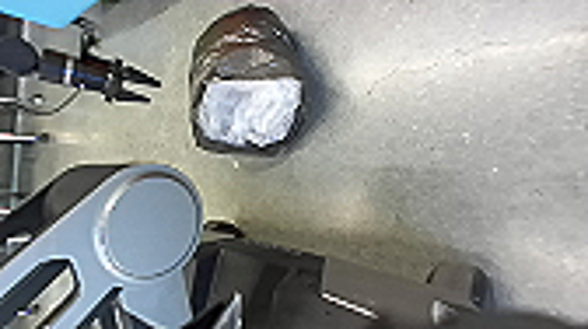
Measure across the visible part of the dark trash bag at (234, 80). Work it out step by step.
Real span ≈ 22.9 cm
Opposite edges: (190, 80), (302, 80)
Span in the image = 302 − 190 = 112 px
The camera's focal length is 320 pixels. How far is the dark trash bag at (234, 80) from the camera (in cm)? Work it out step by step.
Depth = focal length × real span ÷ span in the image = 320 × 22.9 ÷ 112 = 65.4 cm
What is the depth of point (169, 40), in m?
1.188
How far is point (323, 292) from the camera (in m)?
0.398
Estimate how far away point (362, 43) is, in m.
0.675
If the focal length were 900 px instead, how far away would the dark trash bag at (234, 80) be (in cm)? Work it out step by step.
Depth = focal length × real span ÷ span in the image = 900 × 22.9 ÷ 112 = 184.0 cm
